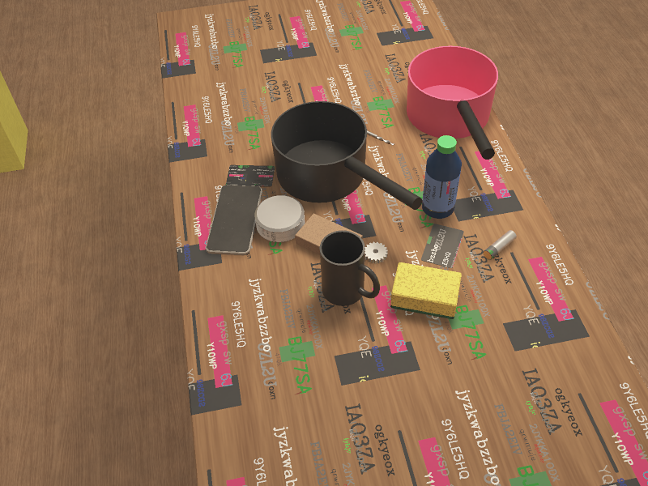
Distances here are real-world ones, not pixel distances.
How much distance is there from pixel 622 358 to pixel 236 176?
0.72 meters

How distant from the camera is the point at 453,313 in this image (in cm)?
108.0

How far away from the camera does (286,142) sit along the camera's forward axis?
132.3cm

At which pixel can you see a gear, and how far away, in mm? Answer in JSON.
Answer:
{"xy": [377, 249], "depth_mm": 1176}

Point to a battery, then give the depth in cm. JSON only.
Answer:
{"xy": [500, 245], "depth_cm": 116.4}

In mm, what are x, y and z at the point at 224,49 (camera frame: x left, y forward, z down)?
(222, 1569, -432)

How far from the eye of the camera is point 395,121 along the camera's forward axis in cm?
139.7

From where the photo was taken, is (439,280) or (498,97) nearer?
(439,280)

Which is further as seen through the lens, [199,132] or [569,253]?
[199,132]

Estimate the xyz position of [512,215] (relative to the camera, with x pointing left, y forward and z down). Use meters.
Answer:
(-0.329, 1.229, -0.049)

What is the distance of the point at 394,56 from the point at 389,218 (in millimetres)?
474

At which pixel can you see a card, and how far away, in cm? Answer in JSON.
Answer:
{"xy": [250, 175], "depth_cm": 131.1}

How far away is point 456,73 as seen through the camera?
56.41 inches

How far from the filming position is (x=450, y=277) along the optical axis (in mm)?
1098

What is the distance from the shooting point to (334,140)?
1356 mm

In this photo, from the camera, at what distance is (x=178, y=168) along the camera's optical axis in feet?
4.37

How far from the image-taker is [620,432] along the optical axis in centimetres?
96.8

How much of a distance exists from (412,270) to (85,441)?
1.03m

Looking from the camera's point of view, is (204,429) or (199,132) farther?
(199,132)

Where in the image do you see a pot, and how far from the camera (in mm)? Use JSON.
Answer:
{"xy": [326, 144], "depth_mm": 1353}

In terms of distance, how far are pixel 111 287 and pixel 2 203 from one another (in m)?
0.54
